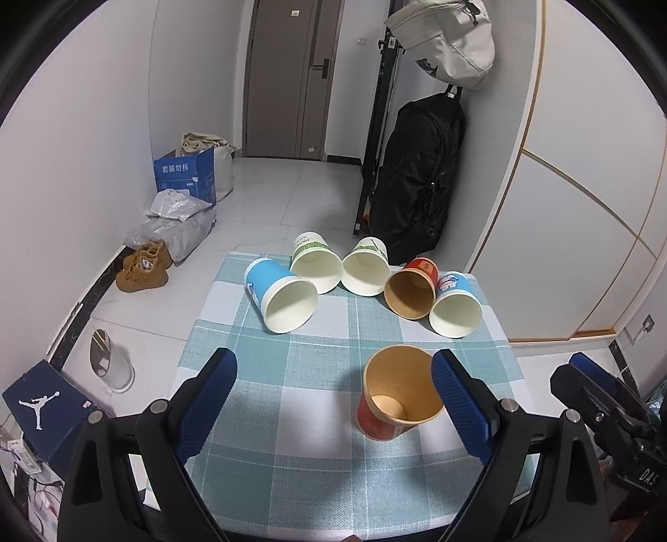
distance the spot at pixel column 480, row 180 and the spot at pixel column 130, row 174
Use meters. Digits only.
1.36

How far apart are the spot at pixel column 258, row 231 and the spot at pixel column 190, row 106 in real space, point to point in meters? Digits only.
1.07

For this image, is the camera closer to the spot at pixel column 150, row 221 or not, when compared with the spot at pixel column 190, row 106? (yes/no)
Yes

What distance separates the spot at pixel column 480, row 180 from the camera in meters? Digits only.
0.45

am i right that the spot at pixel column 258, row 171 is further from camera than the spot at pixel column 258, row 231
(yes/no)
Yes

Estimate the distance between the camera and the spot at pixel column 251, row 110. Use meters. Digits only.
2.01

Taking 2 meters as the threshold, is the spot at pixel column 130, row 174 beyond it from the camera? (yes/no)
No

